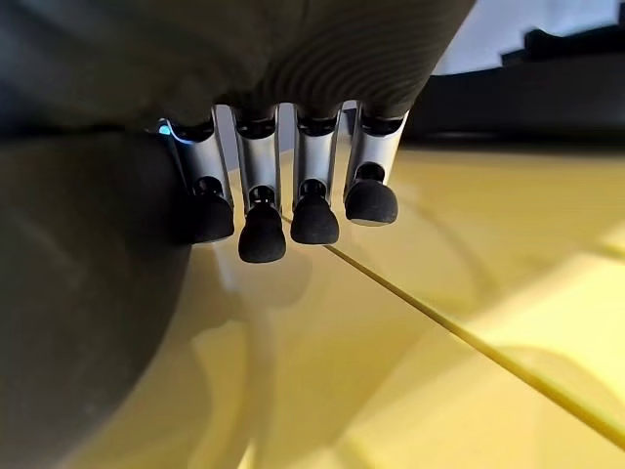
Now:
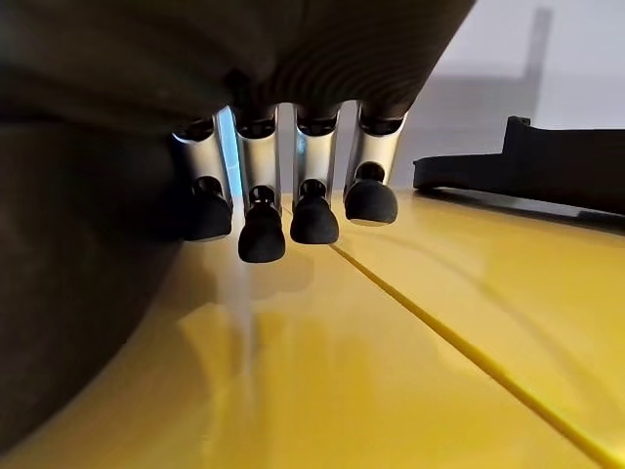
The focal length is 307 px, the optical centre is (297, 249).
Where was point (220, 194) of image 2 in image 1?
on the gripper
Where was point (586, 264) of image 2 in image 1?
[510, 195]
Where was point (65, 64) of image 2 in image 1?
on the gripper
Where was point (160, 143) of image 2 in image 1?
on the gripper
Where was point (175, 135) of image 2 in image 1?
on the gripper
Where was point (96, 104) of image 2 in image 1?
on the gripper
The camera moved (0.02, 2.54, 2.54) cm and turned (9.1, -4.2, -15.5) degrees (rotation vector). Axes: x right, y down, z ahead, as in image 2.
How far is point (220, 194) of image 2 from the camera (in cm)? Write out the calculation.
Match in image 1: it moves with the camera, so can't triangulate
Depth by eye: about 11.2 cm
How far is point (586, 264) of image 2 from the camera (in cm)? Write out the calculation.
Match in image 1: (510, 195)
Lens distortion: small
With the camera's turn undone = (510, 195) rotated by (-9.1, 4.2, 15.5) degrees = (545, 307)
Disparity in y = 307 - 264 = 43 px
Pixels from centre = 307 - 249 = 58 px
Depth = (focal length * move down - pixels from centre * move ahead) / disparity = (307 * 2.54 - 58 * 2.54) / 43 = (779.78 - 147.32) / 43 = 632.46 / 43 = 14.7 cm
